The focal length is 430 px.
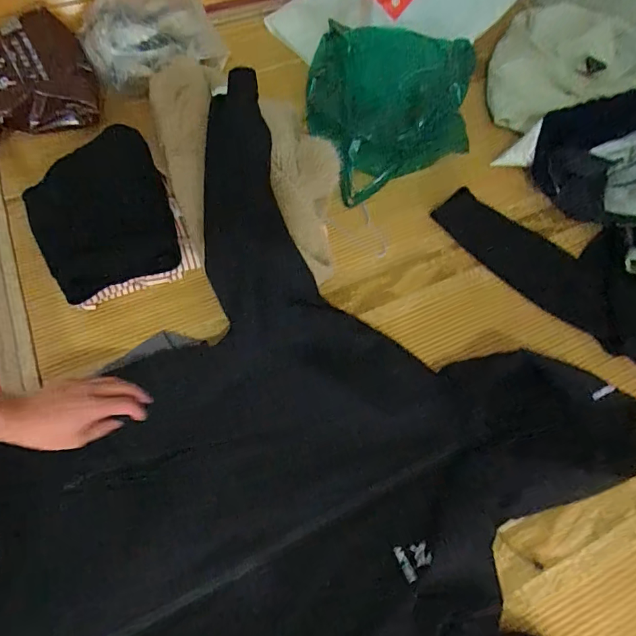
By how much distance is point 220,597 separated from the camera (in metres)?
0.547

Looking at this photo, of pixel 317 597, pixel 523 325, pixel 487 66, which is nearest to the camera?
pixel 317 597

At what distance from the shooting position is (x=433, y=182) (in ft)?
2.910

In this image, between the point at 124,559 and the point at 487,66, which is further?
the point at 487,66

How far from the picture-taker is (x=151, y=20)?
947 mm

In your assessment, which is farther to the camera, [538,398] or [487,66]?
[487,66]

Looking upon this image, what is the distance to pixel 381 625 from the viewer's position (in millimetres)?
520

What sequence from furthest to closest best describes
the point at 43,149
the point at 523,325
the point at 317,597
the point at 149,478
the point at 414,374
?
the point at 43,149 → the point at 523,325 → the point at 414,374 → the point at 149,478 → the point at 317,597

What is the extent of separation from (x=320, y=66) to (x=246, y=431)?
76.2 cm

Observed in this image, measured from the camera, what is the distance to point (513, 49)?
100.9 centimetres

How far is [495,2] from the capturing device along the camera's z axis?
3.504 feet

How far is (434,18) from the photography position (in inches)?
41.94

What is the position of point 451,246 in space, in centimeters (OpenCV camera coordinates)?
(25.4, -13.6, 83.1)

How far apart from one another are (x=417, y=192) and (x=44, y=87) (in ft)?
2.495

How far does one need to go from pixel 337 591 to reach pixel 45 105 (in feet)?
3.172

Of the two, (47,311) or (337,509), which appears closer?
(337,509)

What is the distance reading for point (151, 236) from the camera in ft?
2.598

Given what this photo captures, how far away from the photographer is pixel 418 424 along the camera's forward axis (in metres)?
0.644

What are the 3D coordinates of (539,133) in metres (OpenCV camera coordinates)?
(0.434, -0.362, 0.853)

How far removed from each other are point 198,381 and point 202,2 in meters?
1.037

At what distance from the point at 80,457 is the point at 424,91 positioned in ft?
2.810

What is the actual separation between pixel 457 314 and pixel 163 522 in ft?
1.859

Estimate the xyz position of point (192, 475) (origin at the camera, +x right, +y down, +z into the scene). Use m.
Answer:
(-0.175, 0.221, 0.608)
